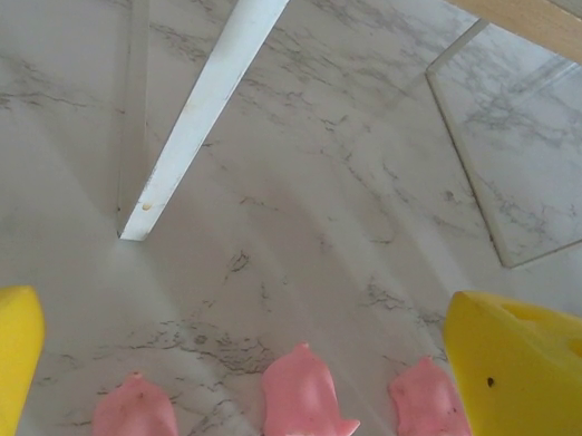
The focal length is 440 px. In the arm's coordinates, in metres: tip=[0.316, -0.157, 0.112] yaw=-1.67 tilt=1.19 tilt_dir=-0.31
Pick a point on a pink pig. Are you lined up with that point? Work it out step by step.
Pink pig: pixel (301, 401)
Going straight down, the gripper lands at: (141, 376)
Offset right in the image ~ 0.067 m
Offset up in the image ~ -0.003 m
Image right, in the arm's axes = (cos(yaw), sin(yaw)) = (cos(-1.67), sin(-1.67)) = (-0.099, -0.995)
Image up, in the arm's axes = (-sin(yaw), cos(yaw)) = (0.995, -0.099)
Move = offset right * image right + offset up * image up = 0.067 * (-0.099, -0.995) + (-0.003) * (0.995, -0.099) = (-0.010, -0.066) m
Goal = tip + move = (0.316, -0.157) + (-0.010, -0.066) = (0.306, -0.223) m
Distance to move = sqrt((-0.010)**2 + (-0.066)**2) = 0.067 m
Lined up (within 0.02 m)? 0.067 >= 0.02, so no
